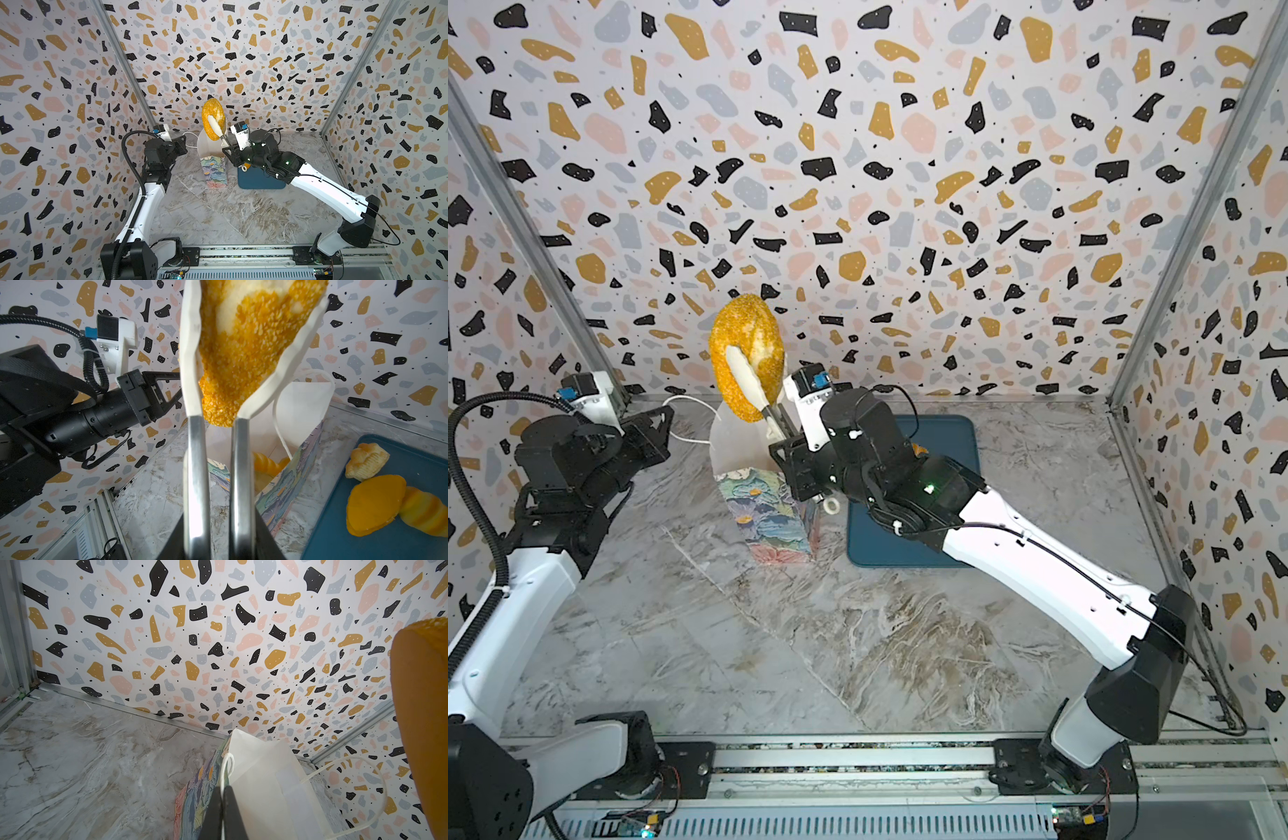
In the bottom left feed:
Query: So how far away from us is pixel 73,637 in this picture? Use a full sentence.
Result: The distance from the camera to pixel 73,637 comes out to 36 centimetres.
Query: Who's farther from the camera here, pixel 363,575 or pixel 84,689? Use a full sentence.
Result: When pixel 363,575 and pixel 84,689 are compared by camera distance, the farther is pixel 84,689.
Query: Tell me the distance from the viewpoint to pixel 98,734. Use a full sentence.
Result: From where the picture was taken, pixel 98,734 is about 39 centimetres away.
